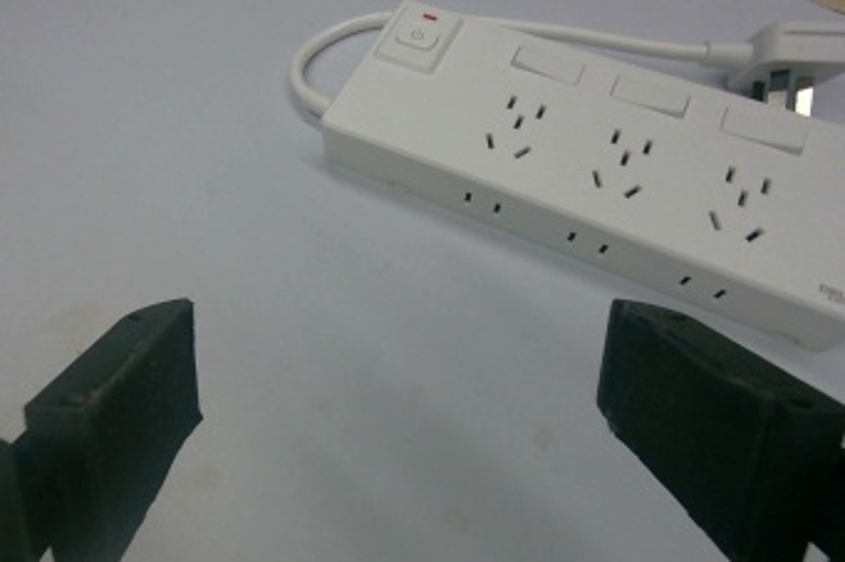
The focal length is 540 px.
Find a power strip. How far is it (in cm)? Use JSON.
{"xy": [697, 189], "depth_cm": 20.3}
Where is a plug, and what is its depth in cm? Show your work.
Location: (804, 53)
Endpoints: (748, 42), (840, 73)
Apparent size = sqrt((840 - 748)^2 + (73 - 42)^2) = 97 px
Actual size ≈ 3.9 cm
Depth = focal length * actual size / apparent size = 540 * 3.9 / 97 = 21.7 cm
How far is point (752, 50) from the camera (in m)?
0.231
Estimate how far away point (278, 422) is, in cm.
20.0
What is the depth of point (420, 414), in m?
0.198
